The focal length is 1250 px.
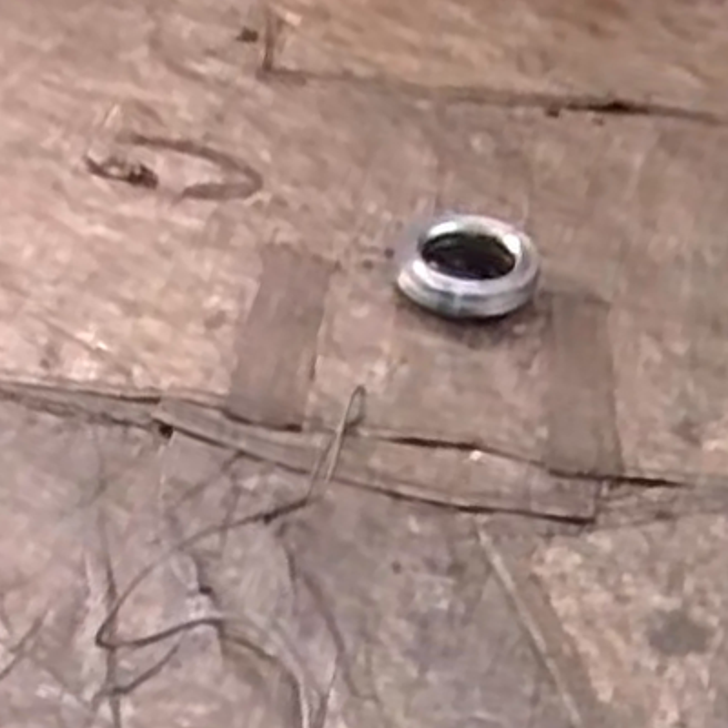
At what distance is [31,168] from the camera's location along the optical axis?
1474mm

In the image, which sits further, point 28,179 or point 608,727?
point 28,179

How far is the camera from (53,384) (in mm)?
1168

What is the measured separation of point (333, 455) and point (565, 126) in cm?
69.1

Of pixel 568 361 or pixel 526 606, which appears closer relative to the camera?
pixel 526 606

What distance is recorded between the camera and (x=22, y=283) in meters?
1.29

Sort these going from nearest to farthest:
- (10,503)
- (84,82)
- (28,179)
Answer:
(10,503), (28,179), (84,82)

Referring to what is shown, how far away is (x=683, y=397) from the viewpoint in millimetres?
1214

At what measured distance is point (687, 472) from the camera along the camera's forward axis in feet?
3.73

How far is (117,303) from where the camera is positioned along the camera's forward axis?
1.29 metres

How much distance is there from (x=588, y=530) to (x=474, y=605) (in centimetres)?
14.0

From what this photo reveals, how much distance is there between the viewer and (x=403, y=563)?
1040mm

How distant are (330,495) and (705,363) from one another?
429 mm

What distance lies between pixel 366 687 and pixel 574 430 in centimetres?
37.2

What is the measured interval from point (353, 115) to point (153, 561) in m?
0.80

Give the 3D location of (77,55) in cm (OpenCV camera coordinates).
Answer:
(-38.4, -41.3, 170.5)

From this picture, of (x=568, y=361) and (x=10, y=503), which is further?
(x=568, y=361)

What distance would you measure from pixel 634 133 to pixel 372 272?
0.44m

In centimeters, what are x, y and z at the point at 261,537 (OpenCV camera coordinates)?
(-8.5, 14.4, 103.3)

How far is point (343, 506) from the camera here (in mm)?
1084

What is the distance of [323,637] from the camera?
0.98 metres

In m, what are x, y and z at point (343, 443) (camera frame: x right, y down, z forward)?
(-0.019, 0.073, 1.139)

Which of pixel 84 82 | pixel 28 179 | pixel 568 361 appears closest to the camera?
pixel 568 361
